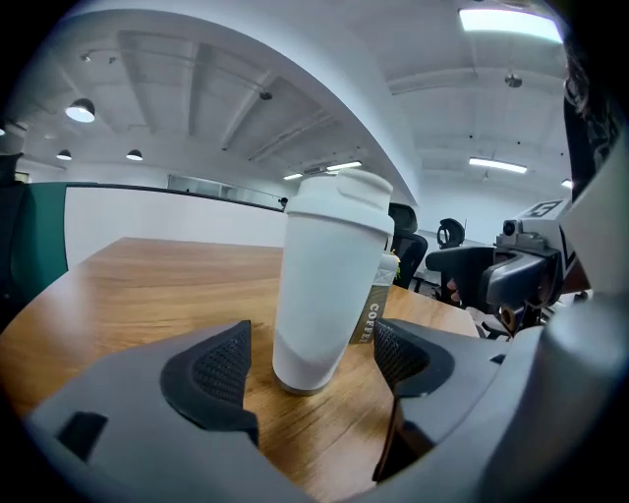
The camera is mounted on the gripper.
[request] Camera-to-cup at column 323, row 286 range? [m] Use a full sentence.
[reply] Seen from the camera, the cup at column 323, row 286 lies at a depth of 0.09 m.
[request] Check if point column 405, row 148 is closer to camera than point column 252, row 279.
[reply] nope
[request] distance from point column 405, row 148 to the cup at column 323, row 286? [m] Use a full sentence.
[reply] The vector from point column 405, row 148 to the cup at column 323, row 286 has a length of 3.50 m.
